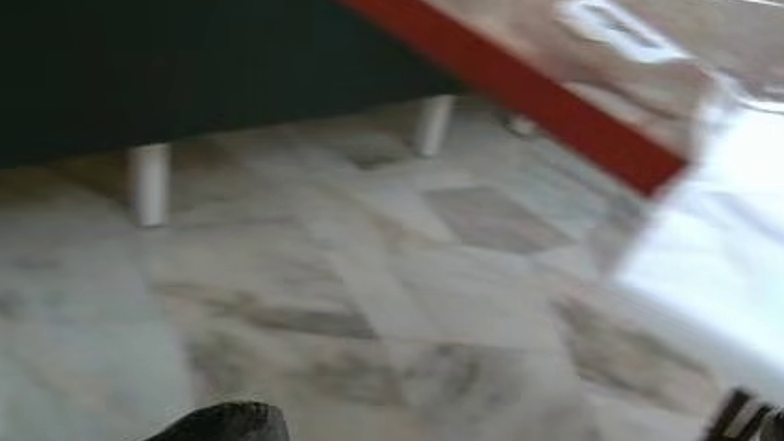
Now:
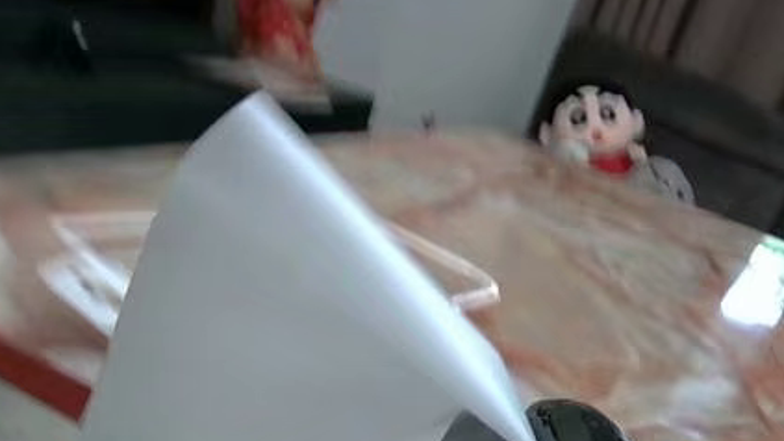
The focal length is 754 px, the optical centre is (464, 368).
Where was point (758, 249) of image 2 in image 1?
out of view
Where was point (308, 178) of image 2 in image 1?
moved
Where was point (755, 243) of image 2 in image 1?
out of view
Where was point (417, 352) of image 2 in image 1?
moved
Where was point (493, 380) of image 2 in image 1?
moved
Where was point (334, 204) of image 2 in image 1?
moved
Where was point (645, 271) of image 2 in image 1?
out of view
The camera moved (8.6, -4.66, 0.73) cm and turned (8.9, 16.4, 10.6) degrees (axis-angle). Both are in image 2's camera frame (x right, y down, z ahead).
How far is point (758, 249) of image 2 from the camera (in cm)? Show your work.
Match in image 1: out of view, so can't triangulate
Estimated depth ≈ 79.5 cm
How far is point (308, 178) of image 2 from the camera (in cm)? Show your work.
Match in image 1: it moved, so can't triangulate
Estimated depth ≈ 9.6 cm
